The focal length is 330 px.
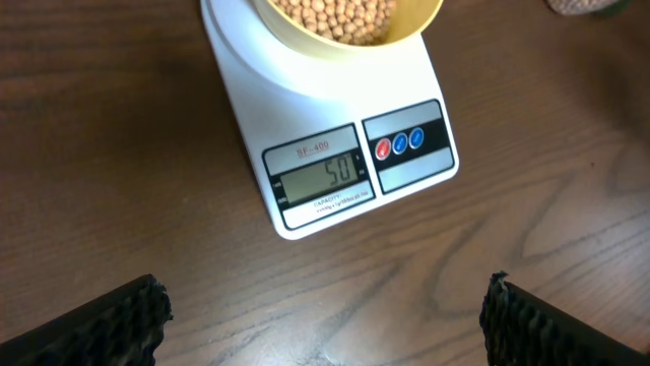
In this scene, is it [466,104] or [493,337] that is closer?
[493,337]

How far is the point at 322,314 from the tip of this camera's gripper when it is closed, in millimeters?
147

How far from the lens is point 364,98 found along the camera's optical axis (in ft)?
0.76

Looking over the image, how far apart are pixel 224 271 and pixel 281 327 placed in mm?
54

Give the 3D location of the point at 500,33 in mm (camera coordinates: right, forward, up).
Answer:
(160, 303, 139)

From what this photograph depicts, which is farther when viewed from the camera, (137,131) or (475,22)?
(475,22)

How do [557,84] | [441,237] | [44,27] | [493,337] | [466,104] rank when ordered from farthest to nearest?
[557,84]
[466,104]
[441,237]
[44,27]
[493,337]

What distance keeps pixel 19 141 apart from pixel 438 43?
11.99 inches

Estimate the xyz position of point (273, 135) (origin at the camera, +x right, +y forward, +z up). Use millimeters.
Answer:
(-34, 211, 30)

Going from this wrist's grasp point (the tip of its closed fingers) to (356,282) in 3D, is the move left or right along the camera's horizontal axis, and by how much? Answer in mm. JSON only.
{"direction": "right", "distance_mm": 22}

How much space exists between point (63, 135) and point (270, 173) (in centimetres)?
12.6

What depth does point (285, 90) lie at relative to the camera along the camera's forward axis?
21.4 cm

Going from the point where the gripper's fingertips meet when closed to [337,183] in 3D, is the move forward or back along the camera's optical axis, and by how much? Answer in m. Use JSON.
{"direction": "forward", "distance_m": 0.129}

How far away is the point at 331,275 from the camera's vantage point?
0.771 feet

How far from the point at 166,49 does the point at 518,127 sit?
11.60 inches

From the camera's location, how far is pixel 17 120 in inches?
7.51

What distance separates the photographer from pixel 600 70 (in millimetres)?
337

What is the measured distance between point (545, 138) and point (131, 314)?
34.7cm

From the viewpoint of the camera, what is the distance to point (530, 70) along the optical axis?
0.31 meters

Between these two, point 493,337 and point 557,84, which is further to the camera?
point 557,84

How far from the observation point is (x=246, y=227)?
221 millimetres

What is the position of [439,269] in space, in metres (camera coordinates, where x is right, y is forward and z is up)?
(0.088, 0.260, -0.068)

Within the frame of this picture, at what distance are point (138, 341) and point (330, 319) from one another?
0.547ft

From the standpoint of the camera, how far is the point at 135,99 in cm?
21.0

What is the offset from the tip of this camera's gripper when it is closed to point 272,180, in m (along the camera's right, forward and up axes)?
(-0.034, 0.115, 0.036)

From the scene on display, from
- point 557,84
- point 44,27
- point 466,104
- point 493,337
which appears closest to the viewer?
point 493,337

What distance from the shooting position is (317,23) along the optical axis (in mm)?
192
